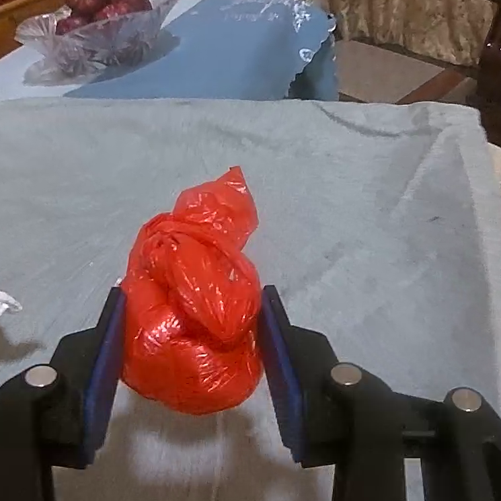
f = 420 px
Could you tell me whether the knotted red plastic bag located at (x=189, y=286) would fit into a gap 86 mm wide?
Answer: yep
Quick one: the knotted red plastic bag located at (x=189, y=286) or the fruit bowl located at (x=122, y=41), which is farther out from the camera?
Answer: the fruit bowl
